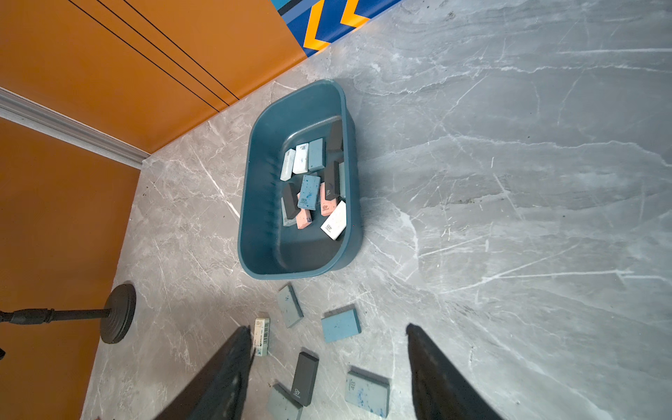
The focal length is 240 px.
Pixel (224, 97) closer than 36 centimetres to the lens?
Nope
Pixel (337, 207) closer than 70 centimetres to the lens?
Yep
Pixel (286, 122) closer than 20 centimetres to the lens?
Nope
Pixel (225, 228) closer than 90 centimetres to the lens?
Yep
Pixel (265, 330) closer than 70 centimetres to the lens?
Yep
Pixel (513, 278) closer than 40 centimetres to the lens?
Yep
